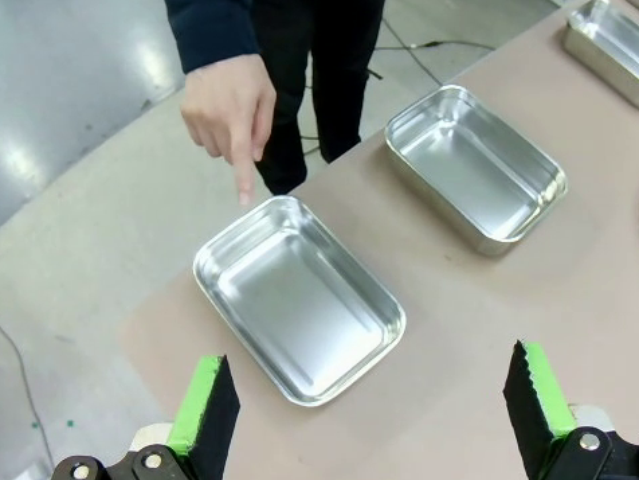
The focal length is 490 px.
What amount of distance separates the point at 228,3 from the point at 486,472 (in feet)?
1.678

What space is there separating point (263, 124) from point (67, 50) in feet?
6.663

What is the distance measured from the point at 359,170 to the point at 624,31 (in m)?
0.506

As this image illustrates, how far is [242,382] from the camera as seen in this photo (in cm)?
45.1

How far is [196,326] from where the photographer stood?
47.8 cm

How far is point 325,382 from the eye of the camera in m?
0.446

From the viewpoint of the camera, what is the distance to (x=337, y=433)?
0.426m

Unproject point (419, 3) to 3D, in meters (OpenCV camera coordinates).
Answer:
(0.432, -1.034, 1.932)

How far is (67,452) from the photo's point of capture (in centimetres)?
124.1

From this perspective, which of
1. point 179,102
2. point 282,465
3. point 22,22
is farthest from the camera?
point 22,22

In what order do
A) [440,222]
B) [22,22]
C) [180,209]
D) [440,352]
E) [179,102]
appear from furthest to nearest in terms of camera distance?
[22,22], [179,102], [180,209], [440,222], [440,352]

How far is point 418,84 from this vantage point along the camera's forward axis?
5.709 ft

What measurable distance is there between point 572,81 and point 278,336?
526 mm

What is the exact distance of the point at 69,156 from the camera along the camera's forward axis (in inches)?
66.87

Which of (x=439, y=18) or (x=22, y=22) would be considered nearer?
(x=439, y=18)

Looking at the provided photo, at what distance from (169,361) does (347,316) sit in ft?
0.601

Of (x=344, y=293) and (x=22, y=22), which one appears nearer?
(x=344, y=293)

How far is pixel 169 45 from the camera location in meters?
1.920

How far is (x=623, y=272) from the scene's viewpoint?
47.7 cm

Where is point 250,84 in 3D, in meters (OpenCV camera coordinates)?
(-0.067, -0.149, 0.449)

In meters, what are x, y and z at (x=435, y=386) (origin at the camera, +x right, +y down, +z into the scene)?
(0.110, 0.139, 0.441)

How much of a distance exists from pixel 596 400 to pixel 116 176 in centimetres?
163.6

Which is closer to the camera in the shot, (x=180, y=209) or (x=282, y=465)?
(x=282, y=465)
